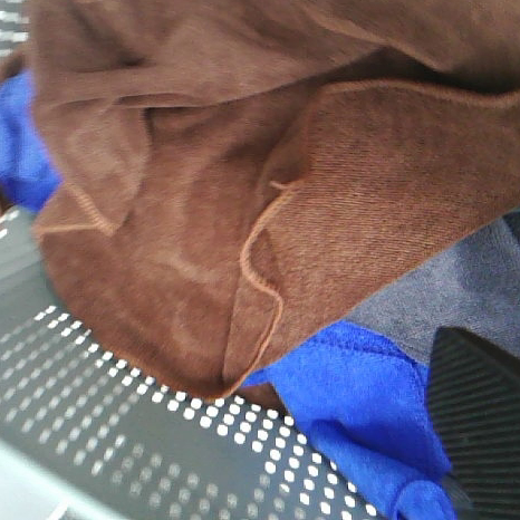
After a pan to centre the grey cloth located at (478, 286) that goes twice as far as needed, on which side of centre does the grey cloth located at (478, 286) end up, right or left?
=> left
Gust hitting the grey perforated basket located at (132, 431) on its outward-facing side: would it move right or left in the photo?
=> right
